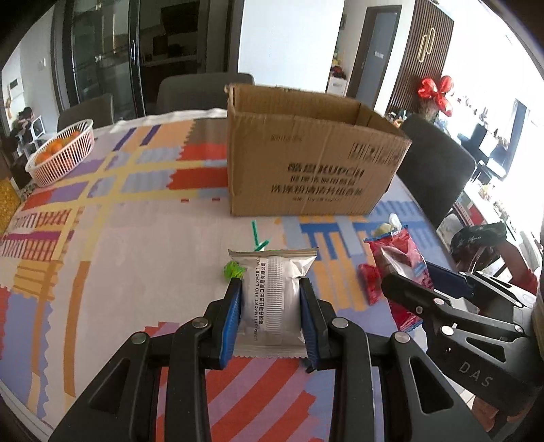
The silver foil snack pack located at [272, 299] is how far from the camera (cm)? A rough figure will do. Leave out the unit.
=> 10
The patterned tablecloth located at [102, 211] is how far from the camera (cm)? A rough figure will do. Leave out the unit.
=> 27
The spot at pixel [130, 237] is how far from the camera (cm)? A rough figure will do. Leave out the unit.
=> 25
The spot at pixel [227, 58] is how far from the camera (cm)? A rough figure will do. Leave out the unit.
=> 97
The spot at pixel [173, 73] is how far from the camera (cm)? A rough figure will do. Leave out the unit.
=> 225
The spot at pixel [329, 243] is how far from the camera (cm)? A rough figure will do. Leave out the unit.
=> 28
